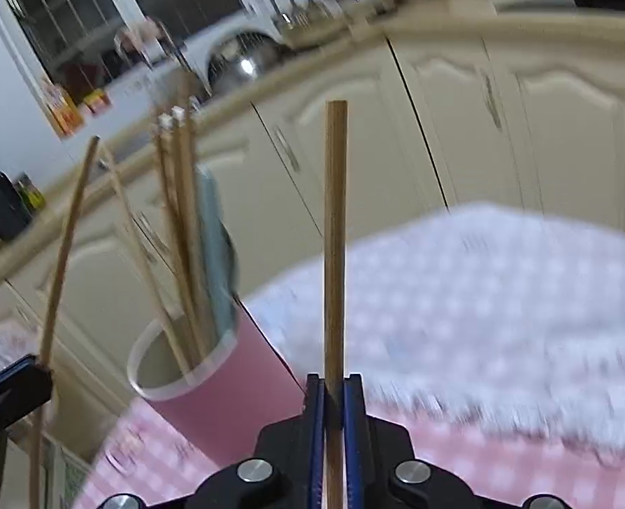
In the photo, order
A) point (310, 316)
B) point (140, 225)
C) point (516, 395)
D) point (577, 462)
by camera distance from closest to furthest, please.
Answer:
1. point (577, 462)
2. point (516, 395)
3. point (310, 316)
4. point (140, 225)

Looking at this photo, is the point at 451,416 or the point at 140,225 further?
the point at 140,225

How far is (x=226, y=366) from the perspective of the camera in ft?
0.719

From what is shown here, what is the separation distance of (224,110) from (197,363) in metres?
0.939

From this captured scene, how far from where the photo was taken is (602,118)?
1.992ft

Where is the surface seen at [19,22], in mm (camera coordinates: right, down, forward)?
(-1170, -935, 1239)

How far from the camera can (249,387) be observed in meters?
0.232

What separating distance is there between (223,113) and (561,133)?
2.657 ft

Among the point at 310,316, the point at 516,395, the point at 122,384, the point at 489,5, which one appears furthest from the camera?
the point at 122,384

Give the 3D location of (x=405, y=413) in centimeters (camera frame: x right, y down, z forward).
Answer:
(6.0, 10.3, 26.3)

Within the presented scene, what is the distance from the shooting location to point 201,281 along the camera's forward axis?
0.253 meters

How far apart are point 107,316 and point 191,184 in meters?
1.086

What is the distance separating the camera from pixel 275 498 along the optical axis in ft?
0.239

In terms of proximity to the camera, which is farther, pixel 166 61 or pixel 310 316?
pixel 166 61

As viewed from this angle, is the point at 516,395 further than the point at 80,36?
No

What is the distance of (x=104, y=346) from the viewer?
1.209m

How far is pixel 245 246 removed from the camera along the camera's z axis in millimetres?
1248

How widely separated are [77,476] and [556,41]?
1526mm

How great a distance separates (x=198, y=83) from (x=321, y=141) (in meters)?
0.565

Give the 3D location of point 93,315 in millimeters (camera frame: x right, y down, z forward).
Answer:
(-652, 171, 1158)

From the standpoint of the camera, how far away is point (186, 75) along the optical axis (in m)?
1.416

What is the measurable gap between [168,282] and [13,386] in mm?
1102

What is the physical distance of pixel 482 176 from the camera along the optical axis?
1.117m
